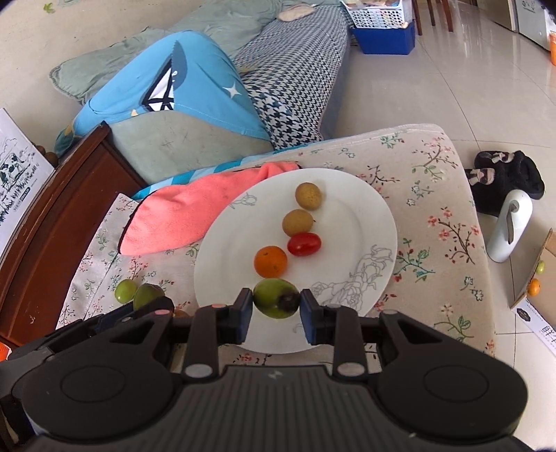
Q1. Figure out whether the spot at pixel 487,152 or the spot at pixel 443,74 is nearer the camera.
A1. the spot at pixel 487,152

Q2. The spot at pixel 415,87 to the spot at pixel 220,147, how far? A rough figure will do.
A2. 1030 millimeters

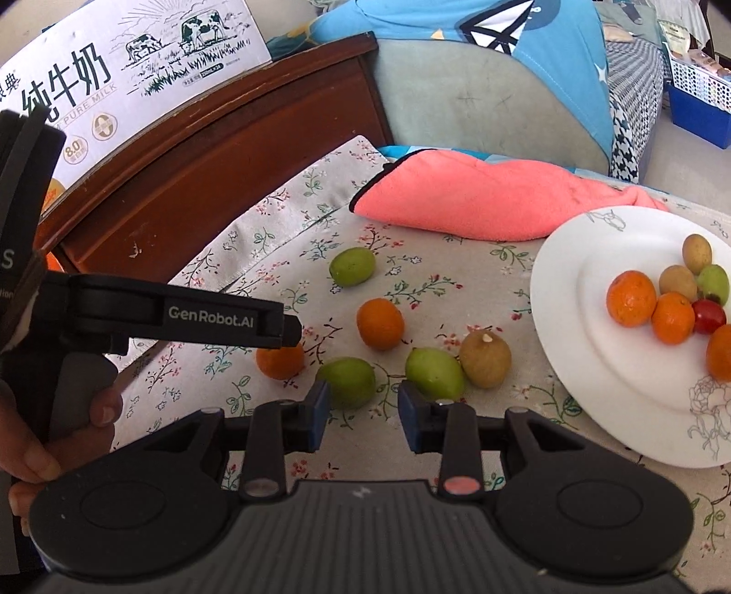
Q3. Figure out whether the spot at pixel 192,428 or the spot at pixel 319,317 is nearer the camera.
A3. the spot at pixel 192,428

Q4. The spot at pixel 192,428 to the spot at pixel 319,317, how far? A rough figure will do.
A4. 178 millimeters

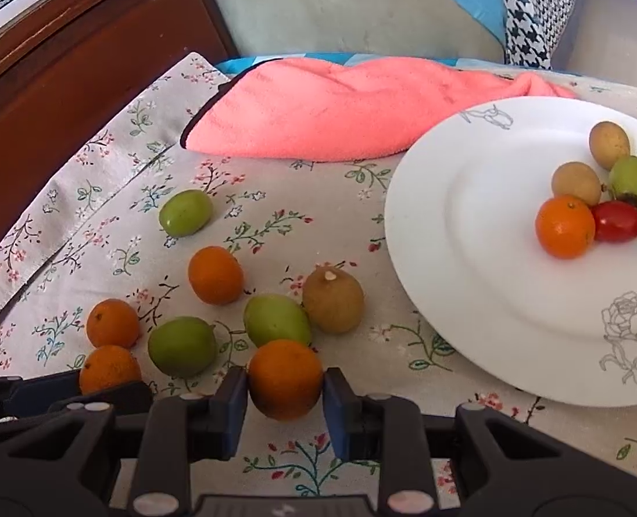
Q5. Figure out whether the spot at pixel 393,434 or the spot at pixel 353,464 is nearer the camera.
A5. the spot at pixel 393,434

Q6. The spot at pixel 347,178 to the spot at pixel 297,351, how far? A rough figure will do.
A6. 161 millimeters

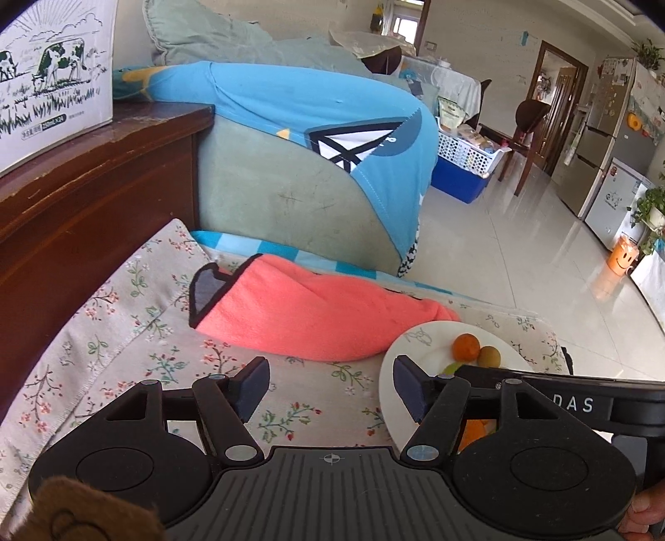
Q7. Figure out whether the spot at pixel 387,326 or the spot at pixel 469,193 is nearer the camera.
A7. the spot at pixel 387,326

Q8. The spot at pixel 469,193 to the spot at pixel 321,239, how far? A rough figure will do.
A8. 1506 millimeters

